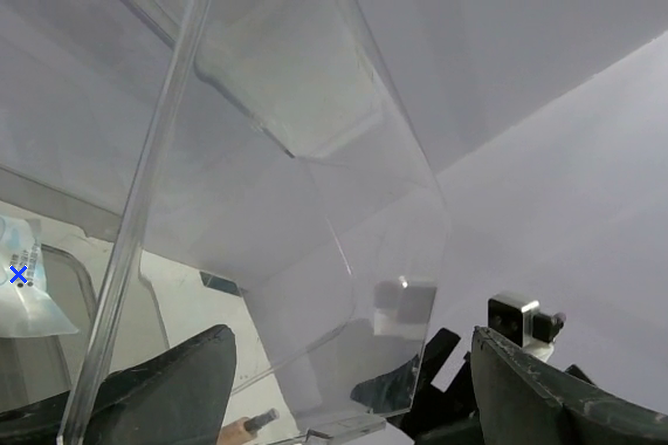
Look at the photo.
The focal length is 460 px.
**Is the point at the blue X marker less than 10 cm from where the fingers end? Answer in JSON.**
{"estimate": false}

